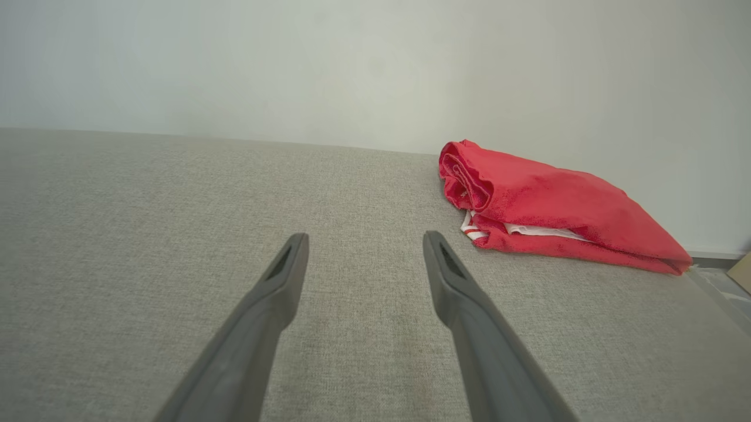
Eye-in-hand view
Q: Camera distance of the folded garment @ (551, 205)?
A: 0.239 meters
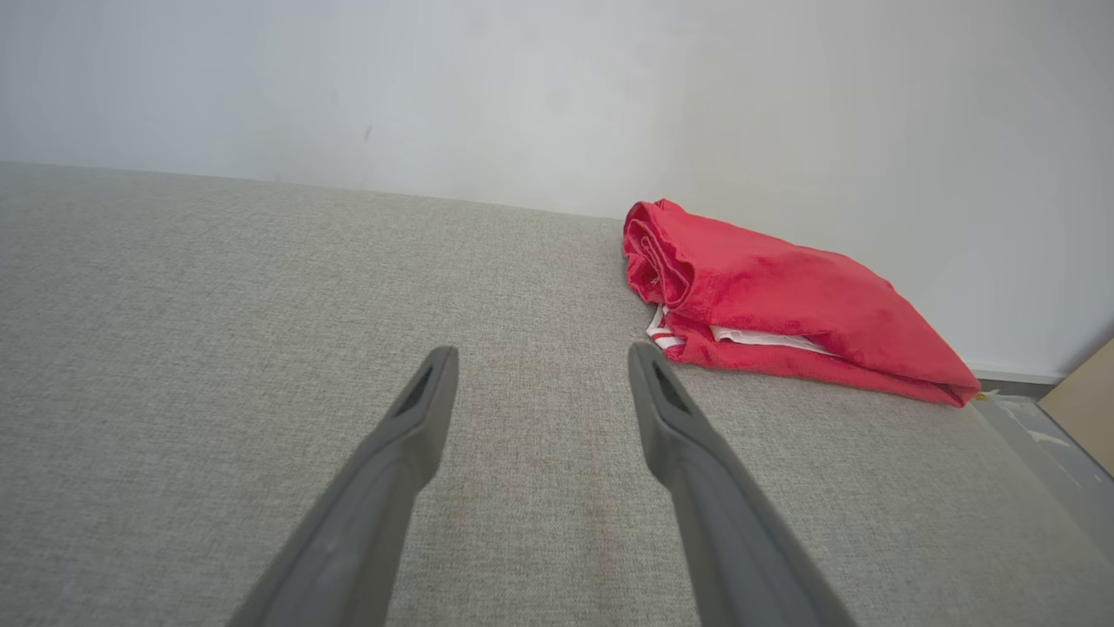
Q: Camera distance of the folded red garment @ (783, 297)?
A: 0.246 meters
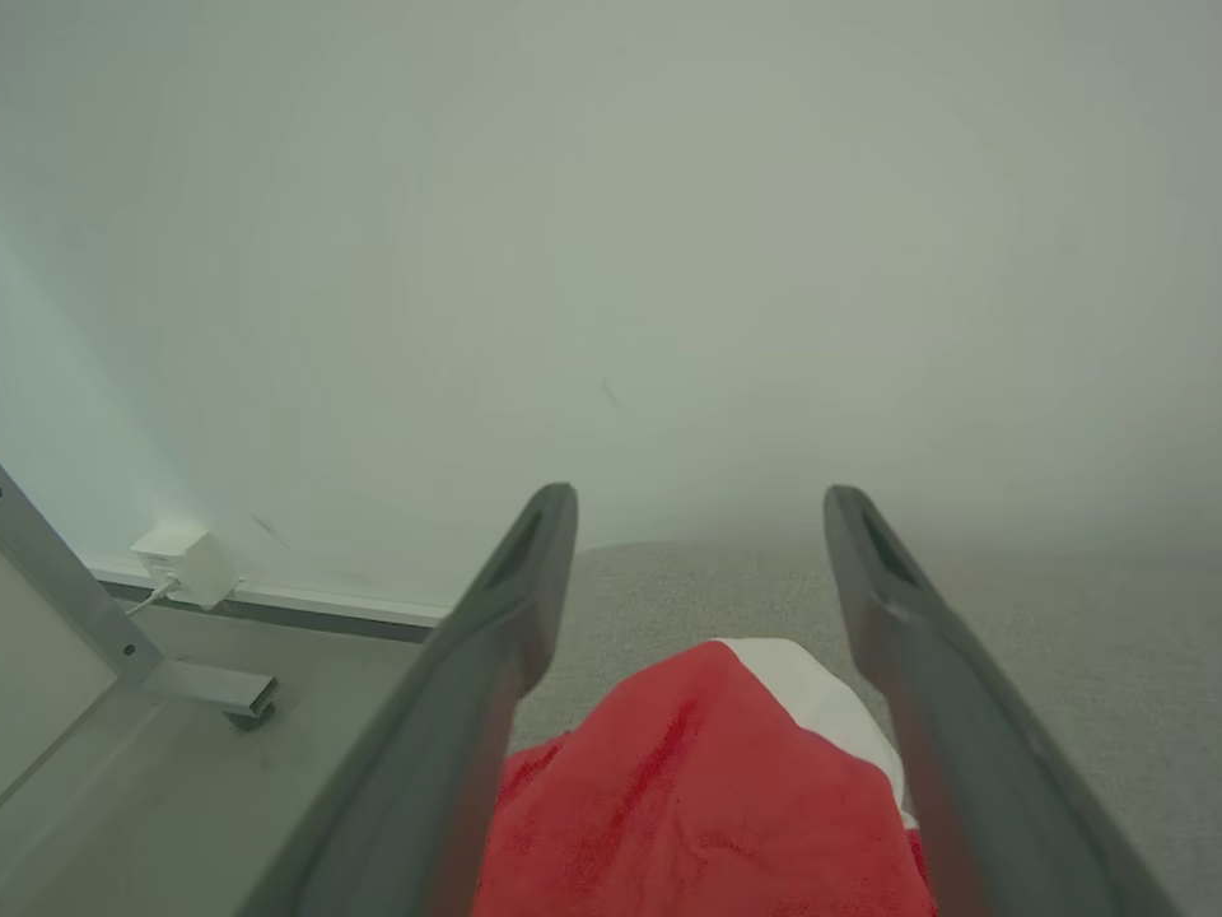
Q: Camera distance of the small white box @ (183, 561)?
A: 0.680 meters
